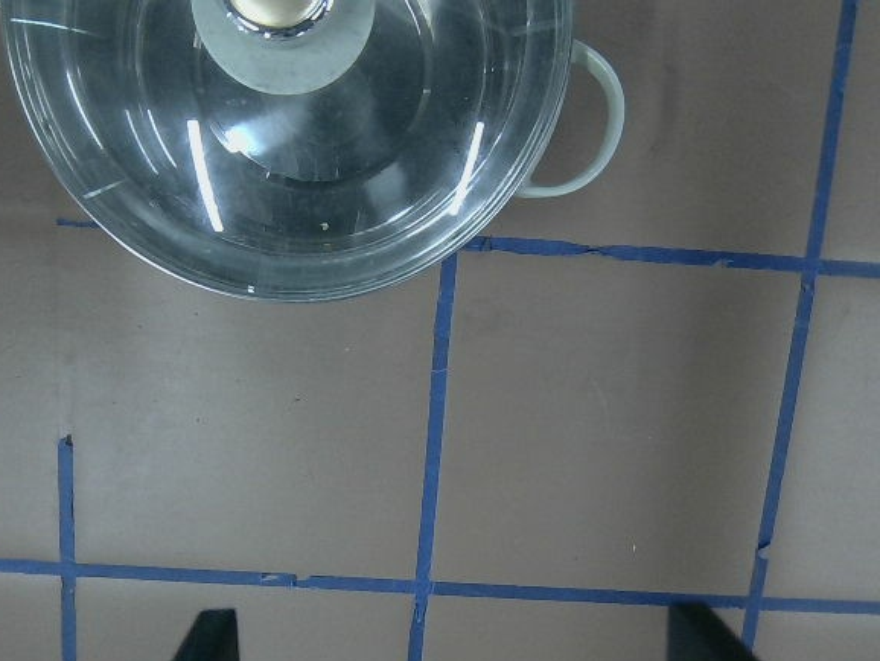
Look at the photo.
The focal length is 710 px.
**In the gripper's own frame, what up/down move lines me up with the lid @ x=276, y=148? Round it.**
16 centimetres up

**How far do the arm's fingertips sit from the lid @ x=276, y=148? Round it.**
33 centimetres

